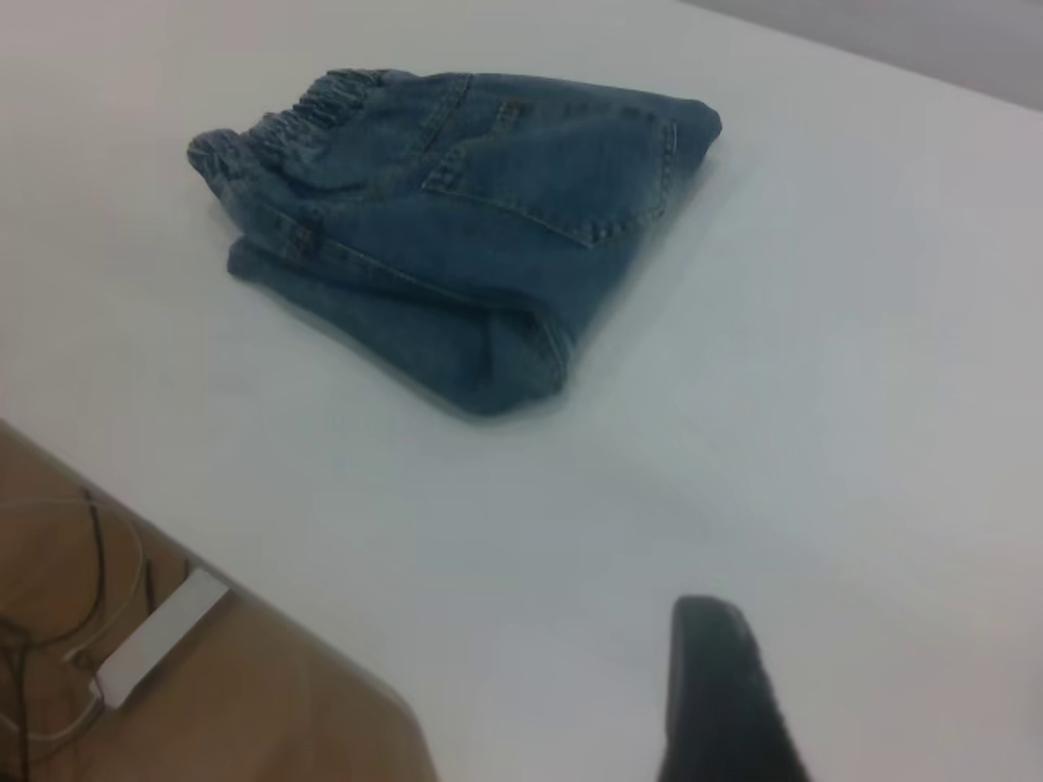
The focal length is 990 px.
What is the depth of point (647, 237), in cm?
59.0
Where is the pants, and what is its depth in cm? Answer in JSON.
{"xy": [489, 210], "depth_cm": 56.5}
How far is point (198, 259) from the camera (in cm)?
61.8
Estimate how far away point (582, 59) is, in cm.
72.3
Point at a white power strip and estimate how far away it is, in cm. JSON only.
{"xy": [155, 634], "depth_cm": 142.5}
